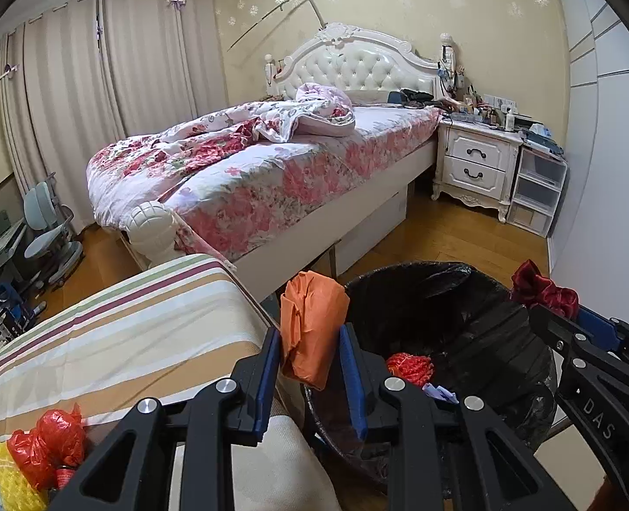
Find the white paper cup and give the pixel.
I don't see a white paper cup.
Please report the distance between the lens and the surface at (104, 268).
57 inches
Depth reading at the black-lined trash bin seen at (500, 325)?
10 inches
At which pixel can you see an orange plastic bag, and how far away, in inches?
(312, 325), 5 inches
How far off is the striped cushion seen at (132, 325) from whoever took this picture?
7 inches
